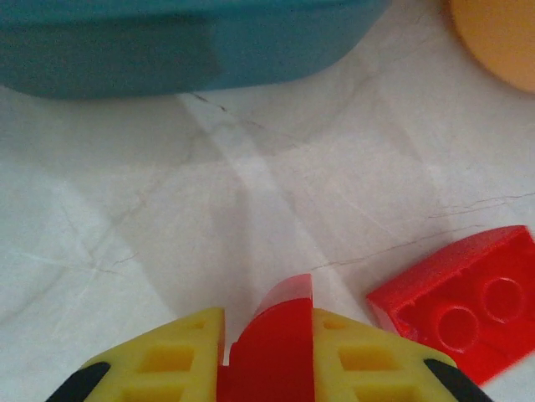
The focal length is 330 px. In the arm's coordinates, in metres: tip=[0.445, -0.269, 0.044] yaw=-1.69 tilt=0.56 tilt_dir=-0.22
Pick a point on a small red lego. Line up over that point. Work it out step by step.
Small red lego: pixel (281, 334)
Where the gripper would land: (265, 326)
Error right in the picture ≈ 0.002 m
Error up in the picture ≈ 0.003 m
Picture right, in the arm's axes = (cos(yaw), sin(yaw)) = (cos(-1.69), sin(-1.69)) = (-0.119, -0.993)
Picture up, in the arm's axes = (-sin(yaw), cos(yaw)) = (0.993, -0.119)
Move = error right · picture right + error up · picture up = 0.002 · (-0.119, -0.993) + 0.003 · (0.993, -0.119) = (0.003, -0.002) m
Target = tip + move = (0.445, -0.269) + (0.003, -0.002) = (0.448, -0.271) m
Distance to move = √(0.003² + (-0.002)²) = 0.004 m
Lined up to begin with (within 0.02 m)? 0.004 < 0.02, so yes
